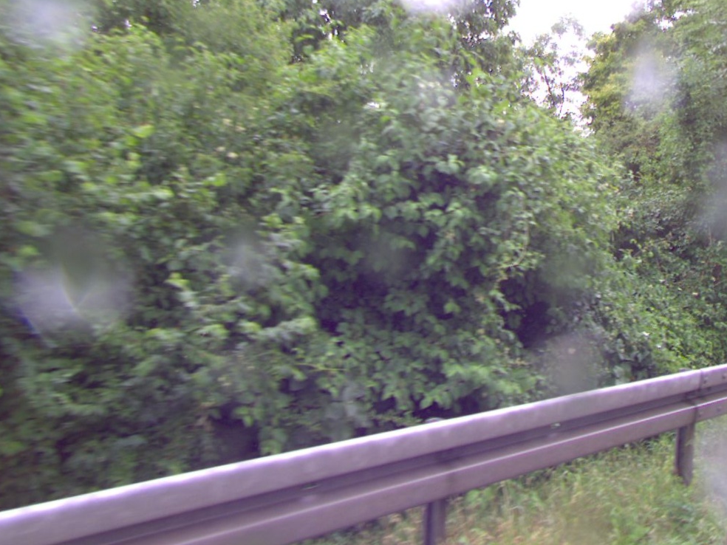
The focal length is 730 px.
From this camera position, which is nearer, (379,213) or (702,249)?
(379,213)

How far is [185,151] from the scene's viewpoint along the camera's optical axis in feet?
15.7

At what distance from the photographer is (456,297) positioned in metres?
4.96

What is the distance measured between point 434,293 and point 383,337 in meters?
0.45

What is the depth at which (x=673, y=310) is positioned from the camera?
24.1 feet

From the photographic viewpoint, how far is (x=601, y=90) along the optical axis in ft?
46.2

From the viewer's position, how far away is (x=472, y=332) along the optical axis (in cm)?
469

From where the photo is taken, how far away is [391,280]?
4.95 meters

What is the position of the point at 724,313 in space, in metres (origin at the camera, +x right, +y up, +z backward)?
(3.95, -0.43, -7.77)

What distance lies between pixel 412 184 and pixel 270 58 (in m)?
1.21

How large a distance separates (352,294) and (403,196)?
0.77 metres

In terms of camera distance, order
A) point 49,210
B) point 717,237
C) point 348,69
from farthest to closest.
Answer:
1. point 717,237
2. point 348,69
3. point 49,210

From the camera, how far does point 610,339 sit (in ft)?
18.4

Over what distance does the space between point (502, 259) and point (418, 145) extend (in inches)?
36.5

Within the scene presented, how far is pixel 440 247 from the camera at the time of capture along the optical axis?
15.0 ft

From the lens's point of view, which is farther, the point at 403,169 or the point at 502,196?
the point at 403,169

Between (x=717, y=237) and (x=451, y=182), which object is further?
(x=717, y=237)

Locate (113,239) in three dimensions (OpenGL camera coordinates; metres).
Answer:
(-1.32, 0.17, -4.02)

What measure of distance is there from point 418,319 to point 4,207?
2.43m

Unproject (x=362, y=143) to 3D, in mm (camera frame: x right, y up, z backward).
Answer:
(-3, 804, -4718)

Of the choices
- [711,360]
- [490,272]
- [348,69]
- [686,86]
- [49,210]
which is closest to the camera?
[49,210]

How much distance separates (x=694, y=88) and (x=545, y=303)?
424cm

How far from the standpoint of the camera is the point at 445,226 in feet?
14.9
